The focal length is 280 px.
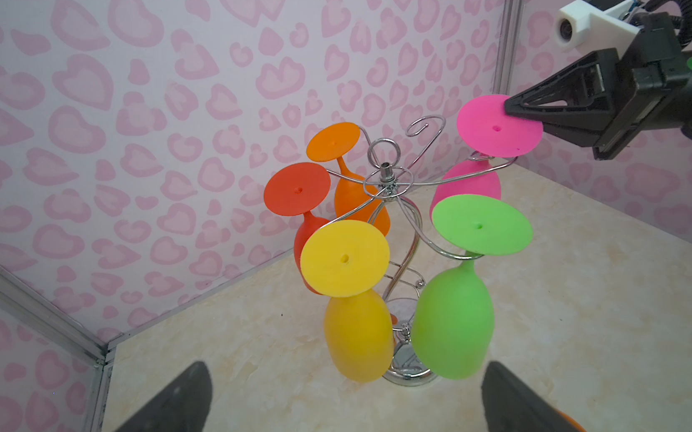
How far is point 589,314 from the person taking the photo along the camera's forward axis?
1.578 ft

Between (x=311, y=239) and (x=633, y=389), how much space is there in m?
0.506

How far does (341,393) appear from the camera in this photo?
0.462 meters

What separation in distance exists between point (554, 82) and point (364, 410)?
0.469 m

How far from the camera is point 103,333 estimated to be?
2.085 feet

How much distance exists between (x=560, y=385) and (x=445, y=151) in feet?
1.977

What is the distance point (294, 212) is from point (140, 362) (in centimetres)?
55.2

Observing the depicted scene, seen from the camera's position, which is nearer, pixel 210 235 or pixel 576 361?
pixel 576 361

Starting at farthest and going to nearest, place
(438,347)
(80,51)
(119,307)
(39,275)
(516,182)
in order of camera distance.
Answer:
(516,182), (119,307), (39,275), (80,51), (438,347)

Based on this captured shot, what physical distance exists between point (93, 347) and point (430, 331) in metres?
0.751

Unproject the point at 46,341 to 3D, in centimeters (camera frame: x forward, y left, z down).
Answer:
(54.8, 59.7, 23.5)

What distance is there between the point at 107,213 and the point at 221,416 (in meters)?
0.411

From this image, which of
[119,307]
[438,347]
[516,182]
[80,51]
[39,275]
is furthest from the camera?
[516,182]

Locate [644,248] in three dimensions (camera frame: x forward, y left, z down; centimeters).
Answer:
(55.0, -57.9, 6.0)

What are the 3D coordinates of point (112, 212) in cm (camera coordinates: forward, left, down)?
(53.4, 45.0, -0.6)

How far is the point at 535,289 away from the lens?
0.532 metres

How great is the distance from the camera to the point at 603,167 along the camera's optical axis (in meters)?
0.679

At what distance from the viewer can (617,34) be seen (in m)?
0.252

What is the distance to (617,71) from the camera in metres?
0.239

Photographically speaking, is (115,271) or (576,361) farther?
(115,271)

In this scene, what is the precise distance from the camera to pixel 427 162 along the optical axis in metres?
0.843

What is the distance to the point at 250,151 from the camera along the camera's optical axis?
0.601 metres

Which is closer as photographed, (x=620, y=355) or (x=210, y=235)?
(x=620, y=355)
